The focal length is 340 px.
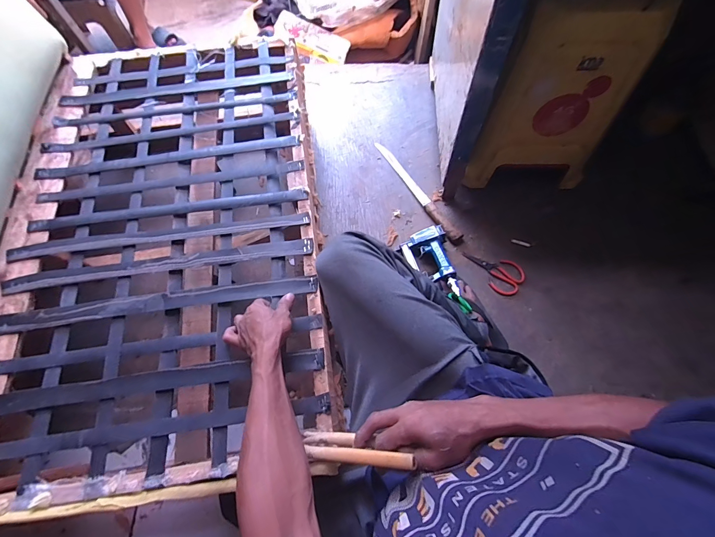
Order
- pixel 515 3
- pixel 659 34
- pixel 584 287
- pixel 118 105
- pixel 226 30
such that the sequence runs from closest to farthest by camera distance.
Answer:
pixel 515 3
pixel 659 34
pixel 118 105
pixel 584 287
pixel 226 30

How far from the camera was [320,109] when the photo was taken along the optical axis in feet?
3.856

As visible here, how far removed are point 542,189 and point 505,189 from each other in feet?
0.359

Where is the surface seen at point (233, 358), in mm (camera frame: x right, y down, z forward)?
(-210, 152, 571)

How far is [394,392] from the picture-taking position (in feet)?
1.801

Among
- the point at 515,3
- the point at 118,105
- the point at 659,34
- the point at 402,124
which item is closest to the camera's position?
the point at 515,3

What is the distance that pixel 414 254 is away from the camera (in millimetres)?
936

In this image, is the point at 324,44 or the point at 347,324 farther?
the point at 324,44

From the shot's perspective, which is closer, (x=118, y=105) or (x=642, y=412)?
(x=642, y=412)

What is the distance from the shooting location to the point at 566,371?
830 mm

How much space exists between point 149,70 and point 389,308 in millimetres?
857

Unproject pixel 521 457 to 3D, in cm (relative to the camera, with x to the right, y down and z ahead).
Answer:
(15.9, 18.3, 32.7)

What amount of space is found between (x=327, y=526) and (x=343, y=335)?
29.4 centimetres

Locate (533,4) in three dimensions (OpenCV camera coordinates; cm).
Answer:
(33.5, -50.2, 64.5)

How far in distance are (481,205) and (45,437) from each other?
1.110 m

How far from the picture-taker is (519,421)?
1.271 feet

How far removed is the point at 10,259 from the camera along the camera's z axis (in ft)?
2.120

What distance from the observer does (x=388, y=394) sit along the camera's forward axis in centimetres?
55.7

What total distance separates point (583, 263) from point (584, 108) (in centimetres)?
41.7

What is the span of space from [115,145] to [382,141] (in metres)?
0.750

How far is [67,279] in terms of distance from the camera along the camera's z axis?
0.633 meters

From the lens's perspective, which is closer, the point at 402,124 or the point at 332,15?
the point at 402,124

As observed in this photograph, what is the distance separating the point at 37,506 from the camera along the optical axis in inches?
18.91
